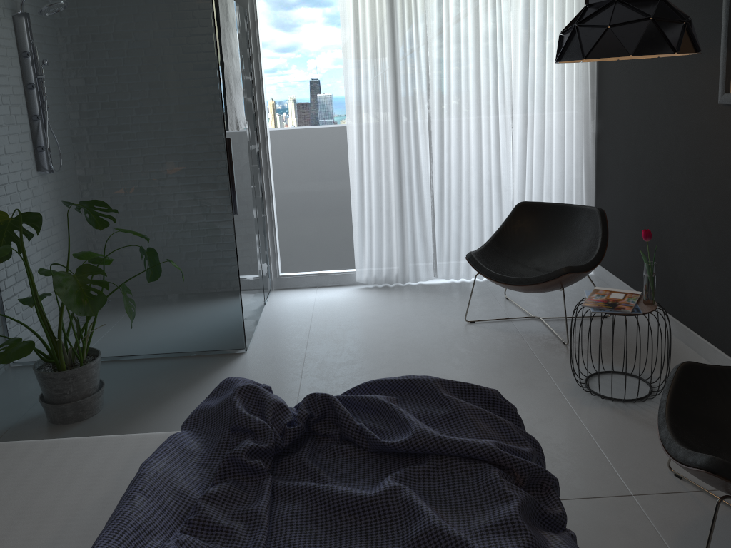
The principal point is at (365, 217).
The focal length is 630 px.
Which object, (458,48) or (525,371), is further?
(458,48)

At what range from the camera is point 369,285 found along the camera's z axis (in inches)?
193

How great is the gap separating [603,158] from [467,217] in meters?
1.07

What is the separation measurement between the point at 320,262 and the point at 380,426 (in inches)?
128

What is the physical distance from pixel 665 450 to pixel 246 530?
4.31 ft

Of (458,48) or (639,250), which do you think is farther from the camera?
(458,48)

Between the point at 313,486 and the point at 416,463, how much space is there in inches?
10.5

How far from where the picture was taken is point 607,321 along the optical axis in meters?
3.93

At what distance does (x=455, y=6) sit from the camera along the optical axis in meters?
4.46

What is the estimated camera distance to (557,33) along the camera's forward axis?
14.9 feet

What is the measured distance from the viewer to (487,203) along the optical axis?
4.78 m

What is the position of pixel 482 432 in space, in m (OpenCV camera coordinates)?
(0.31, 0.58, 1.69)

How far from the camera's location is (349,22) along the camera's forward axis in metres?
4.51

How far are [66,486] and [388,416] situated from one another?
3.09 ft

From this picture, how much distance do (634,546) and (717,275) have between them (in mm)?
1659

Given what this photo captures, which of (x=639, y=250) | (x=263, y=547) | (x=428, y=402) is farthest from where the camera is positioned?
(x=639, y=250)

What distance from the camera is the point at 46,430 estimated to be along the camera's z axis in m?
2.98

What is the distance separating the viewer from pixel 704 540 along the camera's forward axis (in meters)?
2.05

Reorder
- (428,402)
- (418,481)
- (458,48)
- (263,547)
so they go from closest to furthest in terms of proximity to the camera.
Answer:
(263,547) < (418,481) < (428,402) < (458,48)

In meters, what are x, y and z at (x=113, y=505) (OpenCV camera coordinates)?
(-0.68, 0.77, 1.70)

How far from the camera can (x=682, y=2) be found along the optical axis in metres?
3.38

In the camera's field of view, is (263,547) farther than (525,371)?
No

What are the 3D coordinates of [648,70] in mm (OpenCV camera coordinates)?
(1707, -886, 3803)
